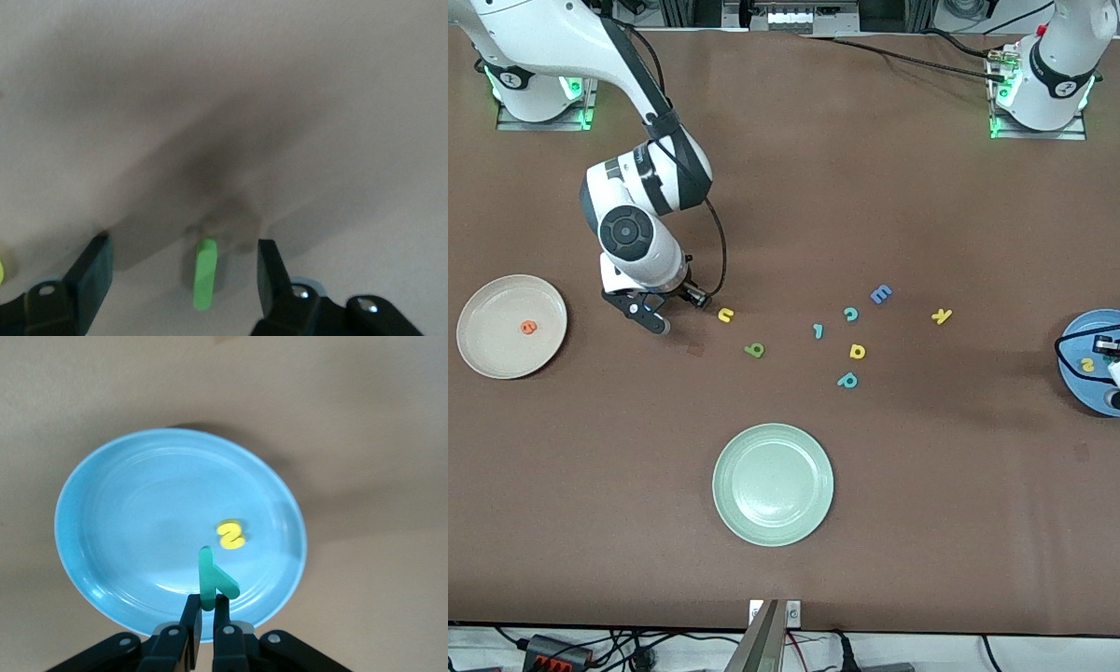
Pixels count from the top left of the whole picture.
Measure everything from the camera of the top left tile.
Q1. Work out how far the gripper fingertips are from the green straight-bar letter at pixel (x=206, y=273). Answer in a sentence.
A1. The gap from the gripper tips to the green straight-bar letter at pixel (x=206, y=273) is around 1.5 cm.

